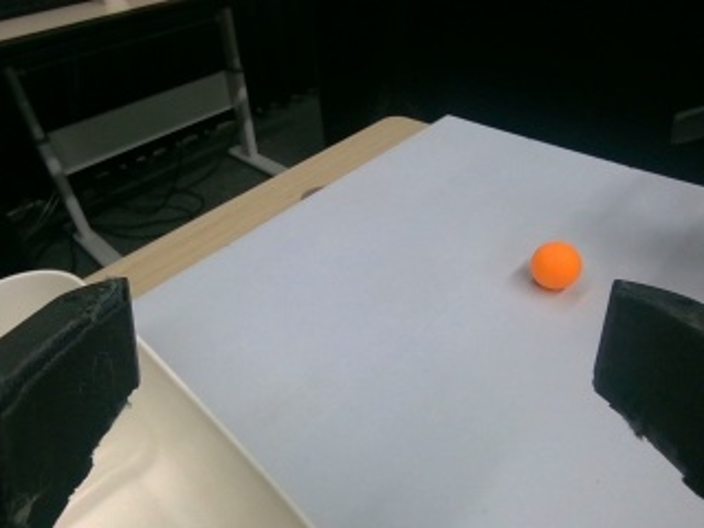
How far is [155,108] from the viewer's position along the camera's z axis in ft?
5.38

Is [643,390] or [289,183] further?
[289,183]

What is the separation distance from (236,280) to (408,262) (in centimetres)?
16.3

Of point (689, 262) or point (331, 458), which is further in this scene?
point (689, 262)

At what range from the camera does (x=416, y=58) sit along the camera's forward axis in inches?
46.74

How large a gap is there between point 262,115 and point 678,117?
2.17 meters

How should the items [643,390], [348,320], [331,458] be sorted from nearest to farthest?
[643,390] < [331,458] < [348,320]

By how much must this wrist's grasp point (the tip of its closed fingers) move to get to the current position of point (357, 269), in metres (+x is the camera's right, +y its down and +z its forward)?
(0.001, -0.001, 0.339)

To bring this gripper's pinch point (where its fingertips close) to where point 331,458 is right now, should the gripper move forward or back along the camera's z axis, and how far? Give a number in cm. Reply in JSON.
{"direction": "forward", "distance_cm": 19.5}

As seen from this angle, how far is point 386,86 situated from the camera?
52.58 inches

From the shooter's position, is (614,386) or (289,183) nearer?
(614,386)

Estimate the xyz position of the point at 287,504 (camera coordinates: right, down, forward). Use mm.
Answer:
(-20, 75, 146)

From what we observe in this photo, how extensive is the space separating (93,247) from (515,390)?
5.060 feet

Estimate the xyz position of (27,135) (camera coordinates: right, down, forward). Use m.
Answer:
(-1.060, -0.421, 1.479)

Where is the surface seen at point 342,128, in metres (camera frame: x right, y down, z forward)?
(-0.037, -0.465, 1.638)

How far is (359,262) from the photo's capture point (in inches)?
18.07

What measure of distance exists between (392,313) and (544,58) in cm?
68.8

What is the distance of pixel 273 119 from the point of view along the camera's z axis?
2.31m

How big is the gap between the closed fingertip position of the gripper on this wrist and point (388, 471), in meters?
0.23

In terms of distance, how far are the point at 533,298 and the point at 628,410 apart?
0.36 m

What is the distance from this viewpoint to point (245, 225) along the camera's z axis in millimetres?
547

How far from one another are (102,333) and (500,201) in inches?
19.95

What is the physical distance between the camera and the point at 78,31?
0.96 metres

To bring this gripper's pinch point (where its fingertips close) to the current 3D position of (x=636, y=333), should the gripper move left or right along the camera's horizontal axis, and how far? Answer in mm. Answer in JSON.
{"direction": "right", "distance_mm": 40}

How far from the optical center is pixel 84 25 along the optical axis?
3.179ft

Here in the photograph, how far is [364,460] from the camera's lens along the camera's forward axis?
30.6 cm

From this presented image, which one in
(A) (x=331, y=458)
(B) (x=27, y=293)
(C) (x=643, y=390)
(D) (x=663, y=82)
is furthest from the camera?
(D) (x=663, y=82)
